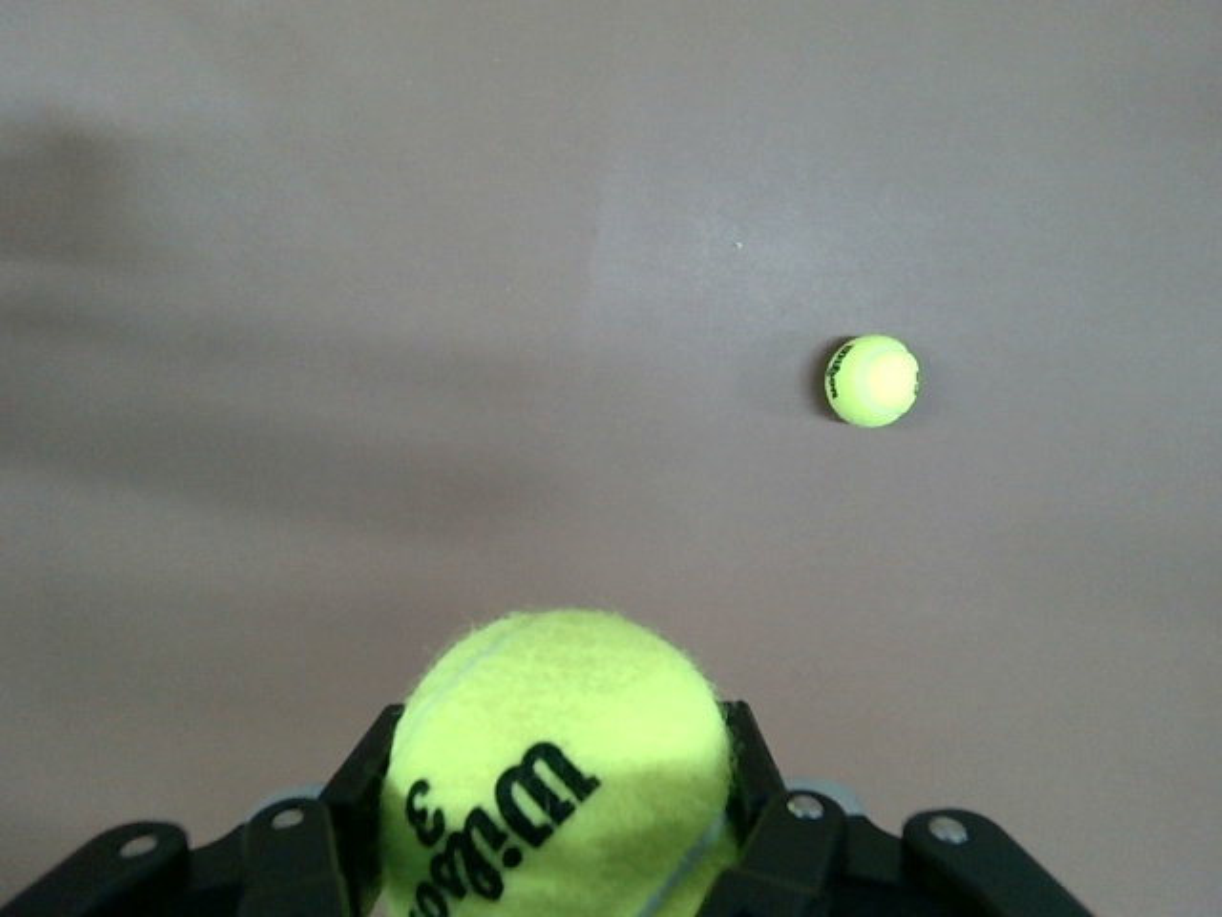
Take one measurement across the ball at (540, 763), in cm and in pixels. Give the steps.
True size: about 5.7 cm
Endpoints: (390, 763), (732, 763)
Apparent size = 732 - 390 = 342 px
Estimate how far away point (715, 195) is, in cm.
56.4
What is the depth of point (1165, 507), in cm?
61.1
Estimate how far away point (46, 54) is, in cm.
54.4
